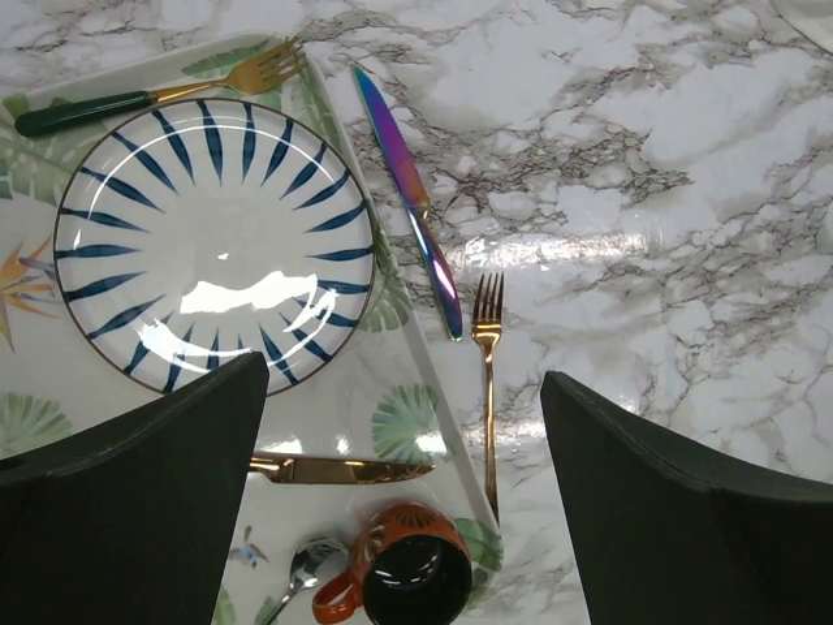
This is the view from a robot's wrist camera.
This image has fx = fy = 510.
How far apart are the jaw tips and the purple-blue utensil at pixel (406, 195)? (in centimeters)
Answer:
about 25.8 centimeters
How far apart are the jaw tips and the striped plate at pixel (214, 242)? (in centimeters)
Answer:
about 25.1 centimeters
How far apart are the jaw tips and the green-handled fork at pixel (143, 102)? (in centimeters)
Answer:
about 30.7 centimeters
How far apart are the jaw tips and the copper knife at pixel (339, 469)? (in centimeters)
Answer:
about 24.7 centimeters
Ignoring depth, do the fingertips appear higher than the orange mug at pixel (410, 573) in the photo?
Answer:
yes
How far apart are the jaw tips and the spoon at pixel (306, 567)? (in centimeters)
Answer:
about 28.0 centimeters
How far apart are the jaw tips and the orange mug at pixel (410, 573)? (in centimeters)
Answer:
about 25.5 centimeters
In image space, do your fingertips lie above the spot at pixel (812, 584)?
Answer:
yes
